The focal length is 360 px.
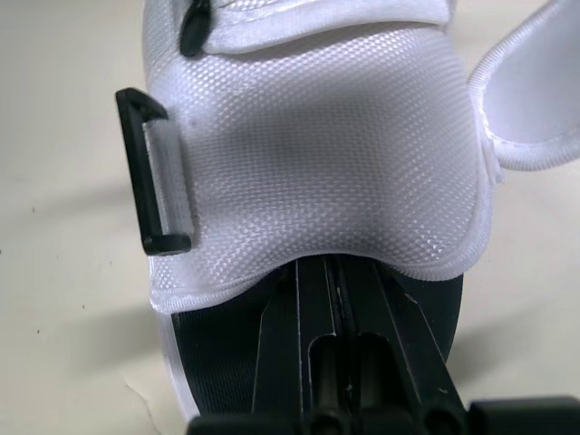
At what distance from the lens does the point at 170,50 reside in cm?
7.9

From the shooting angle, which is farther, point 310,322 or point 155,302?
point 155,302

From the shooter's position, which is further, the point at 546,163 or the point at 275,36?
the point at 546,163

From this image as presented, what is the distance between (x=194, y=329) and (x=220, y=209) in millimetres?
36

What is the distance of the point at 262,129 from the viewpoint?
73 mm

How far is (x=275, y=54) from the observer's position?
0.07 metres

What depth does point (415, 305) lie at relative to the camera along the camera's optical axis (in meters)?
0.07

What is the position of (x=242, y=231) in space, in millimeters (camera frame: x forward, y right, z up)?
(76, -10, -3)

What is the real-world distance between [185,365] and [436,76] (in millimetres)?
98

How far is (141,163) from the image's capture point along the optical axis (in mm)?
66

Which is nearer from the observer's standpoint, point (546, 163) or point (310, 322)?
point (310, 322)

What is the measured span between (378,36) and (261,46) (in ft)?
0.08

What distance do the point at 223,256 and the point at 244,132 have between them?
27 millimetres

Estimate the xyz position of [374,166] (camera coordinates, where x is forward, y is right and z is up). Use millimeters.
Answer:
(74, 17, 11)

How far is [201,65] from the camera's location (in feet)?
0.25

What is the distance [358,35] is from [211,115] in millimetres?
34

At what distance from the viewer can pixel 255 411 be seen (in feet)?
0.18

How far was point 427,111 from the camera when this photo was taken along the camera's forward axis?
7.8 cm

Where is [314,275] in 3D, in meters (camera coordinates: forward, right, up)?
(0.074, 0.005, -0.012)

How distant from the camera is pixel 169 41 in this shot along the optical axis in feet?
0.26
